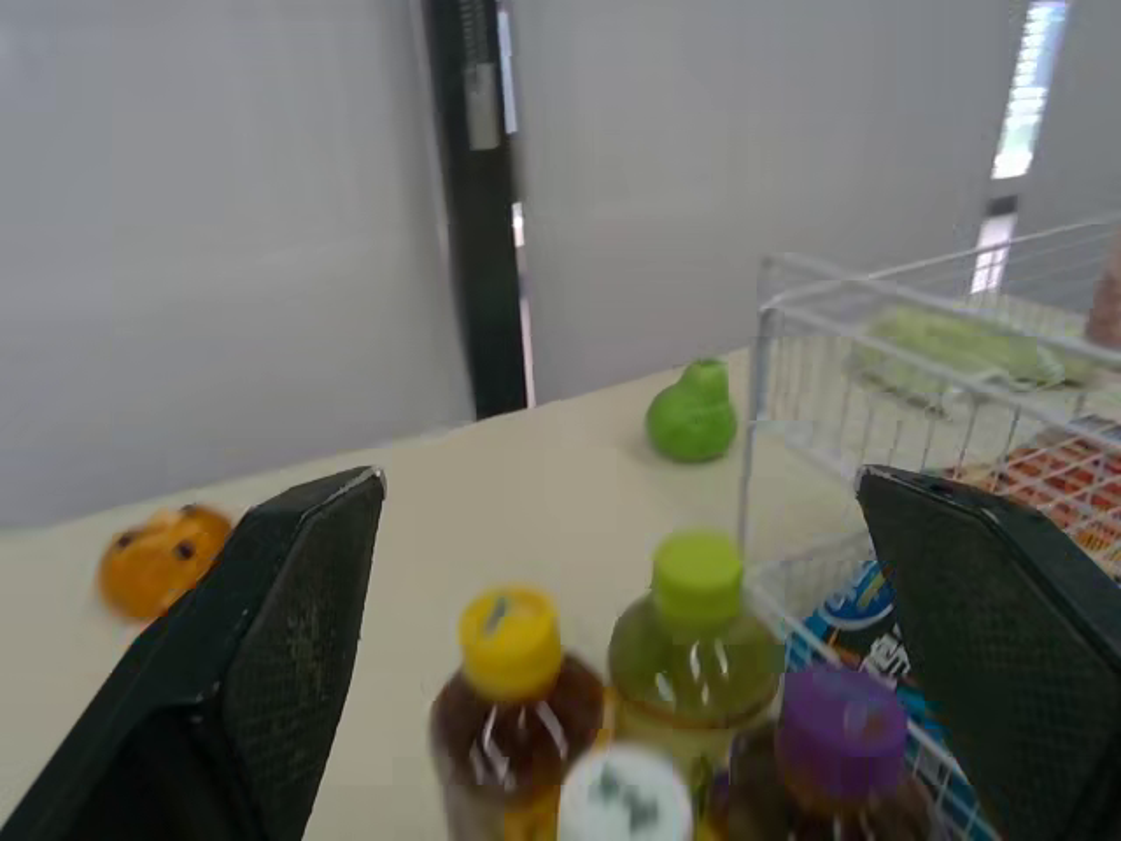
Prompt: So how far away from us is the cap at (508, 629) in this picture (centimeters)? Tell me briefly.
Response: Estimated at 21 centimeters.

Prompt: the depth at the orange toy at (153, 561) (centimeters)? Answer in a sentence.
Response: The depth is 43 centimeters.

Prompt: Can you estimate how wide the cap at (508, 629) actually is (centimeters)? Answer in a sentence.
Response: That'd be about 3 centimeters.

Prompt: The green pear at (690, 419) is how far from the camera (centimeters)? Tell me briefly.
Response: Approximately 56 centimeters.

Prompt: Give me the width of the green pear at (690, 419), please. Answer in centimeters. Tell me briefly.
Response: Around 7 centimeters, I'd say.

Prompt: From the orange toy at (153, 561), how far is the cap at (508, 629) (centimeters)? Tell me briefly.
Response: About 32 centimeters, straight-line.

